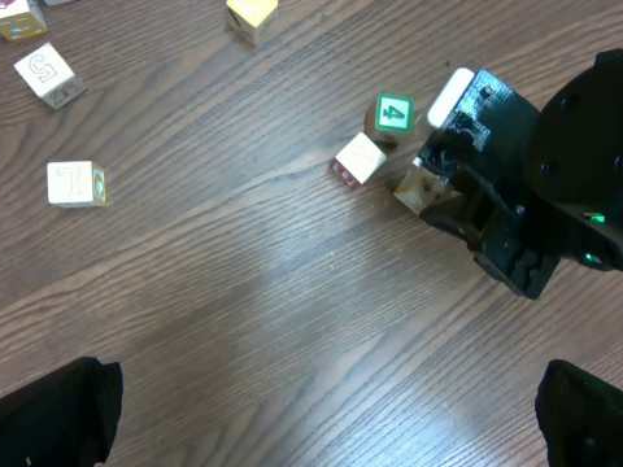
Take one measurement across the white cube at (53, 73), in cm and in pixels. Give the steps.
Actual size ≈ 3.0 cm
Opposite edges: (34, 91), (65, 64)
Apparent size = √((65 − 34)² + (91 − 64)²) = 41 px
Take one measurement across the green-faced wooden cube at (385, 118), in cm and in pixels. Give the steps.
Actual size ≈ 3.6 cm
Opposite edges: (366, 118), (412, 118)
Apparent size = 412 − 366 = 46 px
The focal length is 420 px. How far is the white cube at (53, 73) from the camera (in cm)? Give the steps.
Distance from the camera = focal length × actual size / apparent size = 420 × 3.0 / 41 = 30.7 cm
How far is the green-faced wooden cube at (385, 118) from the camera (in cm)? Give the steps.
Distance from the camera = focal length × actual size / apparent size = 420 × 3.6 / 46 = 32.9 cm
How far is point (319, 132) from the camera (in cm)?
35.8
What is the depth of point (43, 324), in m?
0.322
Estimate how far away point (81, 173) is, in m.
0.301
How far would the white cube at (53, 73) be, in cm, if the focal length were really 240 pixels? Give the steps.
Distance from the camera = focal length × actual size / apparent size = 240 × 3.0 / 41 = 17.6 cm
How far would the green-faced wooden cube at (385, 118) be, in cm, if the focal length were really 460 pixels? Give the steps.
Distance from the camera = focal length × actual size / apparent size = 460 × 3.6 / 46 = 36.0 cm
